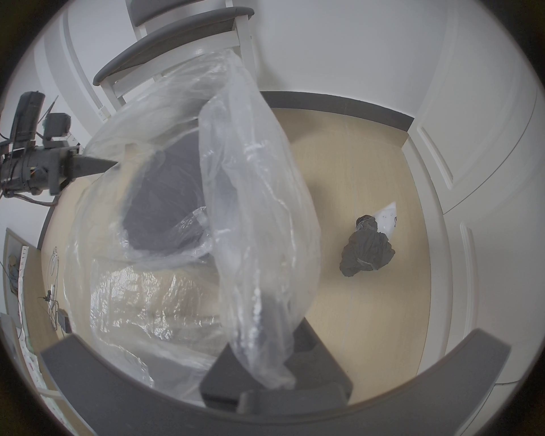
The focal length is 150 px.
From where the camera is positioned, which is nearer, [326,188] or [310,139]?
[326,188]

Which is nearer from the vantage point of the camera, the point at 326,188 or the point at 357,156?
the point at 326,188

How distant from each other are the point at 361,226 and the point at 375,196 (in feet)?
0.524

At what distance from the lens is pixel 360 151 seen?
0.494 meters

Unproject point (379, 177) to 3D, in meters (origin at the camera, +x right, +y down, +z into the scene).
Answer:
(0.369, -0.144, 0.432)

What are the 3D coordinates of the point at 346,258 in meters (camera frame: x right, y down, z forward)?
(0.143, 0.074, 0.260)

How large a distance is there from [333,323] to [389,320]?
14.9 centimetres

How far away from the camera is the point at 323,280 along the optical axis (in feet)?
1.042

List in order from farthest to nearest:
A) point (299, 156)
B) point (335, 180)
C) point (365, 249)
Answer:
point (299, 156) → point (335, 180) → point (365, 249)

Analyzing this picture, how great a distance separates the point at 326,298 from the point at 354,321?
0.088 metres

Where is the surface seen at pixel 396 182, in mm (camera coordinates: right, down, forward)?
(439, -129, 417)

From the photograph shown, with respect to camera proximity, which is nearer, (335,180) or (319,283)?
(319,283)

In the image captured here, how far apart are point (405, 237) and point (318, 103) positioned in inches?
28.27

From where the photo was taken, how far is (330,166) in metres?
0.466

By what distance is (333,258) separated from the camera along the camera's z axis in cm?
33.7

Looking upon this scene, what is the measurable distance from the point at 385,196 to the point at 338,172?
17.3 centimetres

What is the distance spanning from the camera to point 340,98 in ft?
1.824

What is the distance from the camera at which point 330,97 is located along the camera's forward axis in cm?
56.6

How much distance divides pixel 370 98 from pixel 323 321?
919 millimetres

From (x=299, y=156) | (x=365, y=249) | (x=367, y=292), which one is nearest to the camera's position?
(x=365, y=249)

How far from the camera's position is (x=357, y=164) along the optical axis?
0.464m

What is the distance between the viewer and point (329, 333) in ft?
0.861

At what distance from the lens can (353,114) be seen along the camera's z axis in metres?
0.603
